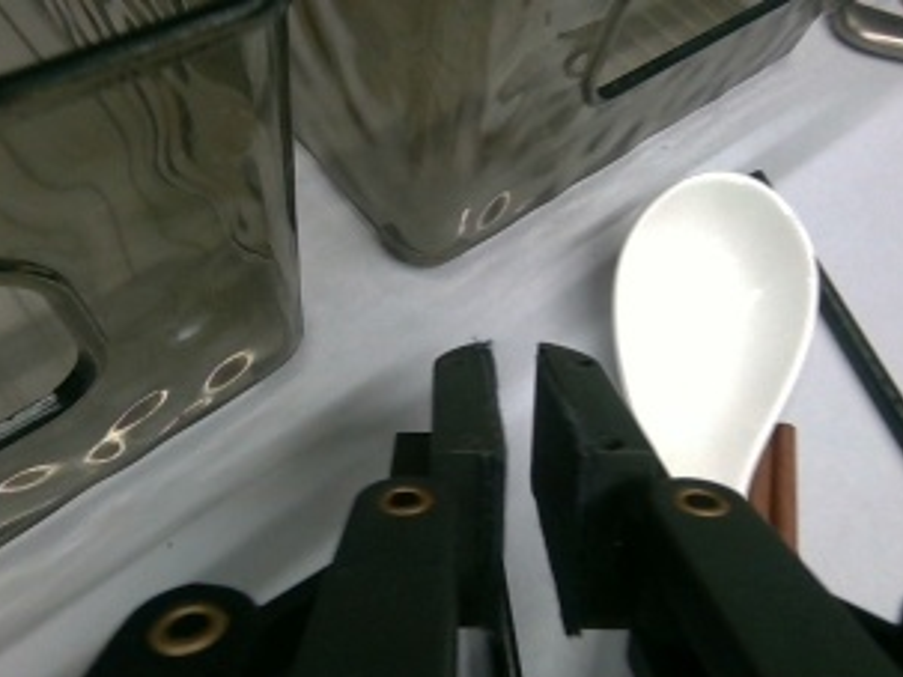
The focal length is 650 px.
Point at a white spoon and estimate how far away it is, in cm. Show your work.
Location: (719, 320)
Edge pixels: (613, 300), (806, 350)
Size in the image = sqrt((806 - 613)**2 + (350 - 300)**2) = 199 px
Real size ~ 4.1 cm
Depth = focal length * real size / size in the image = 650 * 4.1 / 199 = 13.4 cm
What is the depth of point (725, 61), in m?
0.158
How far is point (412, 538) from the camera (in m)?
0.063
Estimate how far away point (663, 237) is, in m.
0.132
